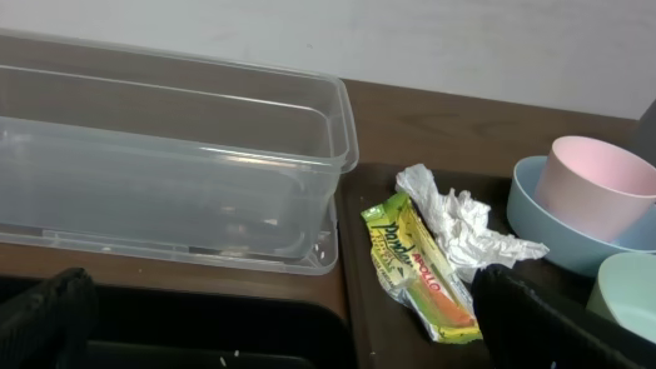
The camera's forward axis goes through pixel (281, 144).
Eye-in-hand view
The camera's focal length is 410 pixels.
what's the x/y/z offset of the white tissue from the fingertips in centimetres? camera axes: x right, y up, z backward (15.1, -4.7, -22.0)
What is the 3D position of the snack wrapper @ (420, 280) relative to the camera, given as x, y, z in centimetres with axes x right, y up, z backward? (10.1, -10.0, -29.8)
